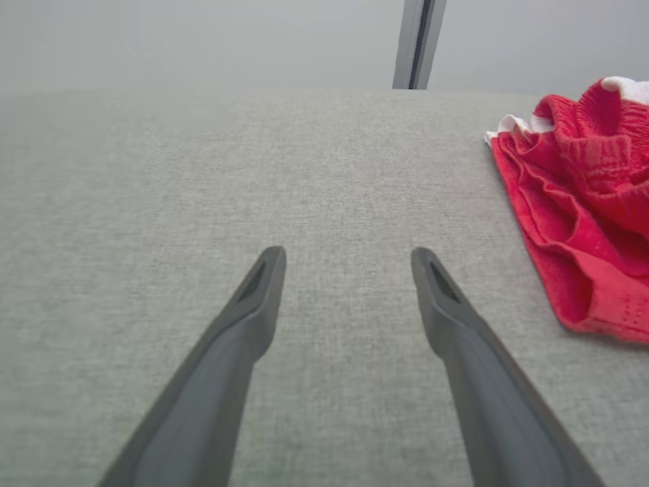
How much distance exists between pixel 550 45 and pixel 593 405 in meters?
0.632

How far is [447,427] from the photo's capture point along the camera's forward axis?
10.3cm

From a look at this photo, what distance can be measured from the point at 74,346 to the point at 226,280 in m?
0.057

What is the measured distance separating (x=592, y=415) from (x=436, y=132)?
182mm

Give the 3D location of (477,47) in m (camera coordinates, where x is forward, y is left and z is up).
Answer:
(0.519, -0.257, 0.332)

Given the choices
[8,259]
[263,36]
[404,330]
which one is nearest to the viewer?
[404,330]

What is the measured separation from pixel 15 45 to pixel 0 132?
451mm

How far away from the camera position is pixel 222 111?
25.3 cm

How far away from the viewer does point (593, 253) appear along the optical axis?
0.422 feet

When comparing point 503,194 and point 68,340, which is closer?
point 68,340

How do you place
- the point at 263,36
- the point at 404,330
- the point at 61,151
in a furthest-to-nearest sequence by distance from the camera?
the point at 263,36, the point at 61,151, the point at 404,330

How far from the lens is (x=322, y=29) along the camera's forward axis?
20.00 inches

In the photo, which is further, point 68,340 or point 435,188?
point 435,188

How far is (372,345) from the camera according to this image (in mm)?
121

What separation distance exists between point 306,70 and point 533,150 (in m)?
0.482

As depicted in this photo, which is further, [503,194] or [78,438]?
[503,194]

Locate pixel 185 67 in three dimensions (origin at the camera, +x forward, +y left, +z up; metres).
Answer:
(0.560, 0.230, 0.292)

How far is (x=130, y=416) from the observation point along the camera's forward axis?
0.363ft

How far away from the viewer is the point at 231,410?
0.226 ft

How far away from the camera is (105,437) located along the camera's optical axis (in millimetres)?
107

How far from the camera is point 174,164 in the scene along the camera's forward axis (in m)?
0.204

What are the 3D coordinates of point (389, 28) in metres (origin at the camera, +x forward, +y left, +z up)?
(0.504, -0.102, 0.343)

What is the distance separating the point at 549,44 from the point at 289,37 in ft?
1.431
